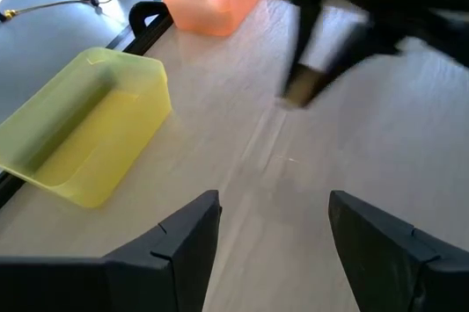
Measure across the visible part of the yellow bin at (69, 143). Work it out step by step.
Actual size ~ 13.6 cm
Edges: (41, 89), (136, 157)
Apparent size = sqrt((136 - 41)**2 + (157 - 89)**2) = 117 px
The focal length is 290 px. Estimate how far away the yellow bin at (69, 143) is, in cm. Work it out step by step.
Distance = focal length * actual size / apparent size = 290 * 13.6 / 117 = 33.7 cm
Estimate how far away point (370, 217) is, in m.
0.079
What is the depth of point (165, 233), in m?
0.072
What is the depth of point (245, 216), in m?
0.289
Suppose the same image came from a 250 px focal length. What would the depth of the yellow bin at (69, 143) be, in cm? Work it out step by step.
Distance = focal length * actual size / apparent size = 250 * 13.6 / 117 = 29.1 cm
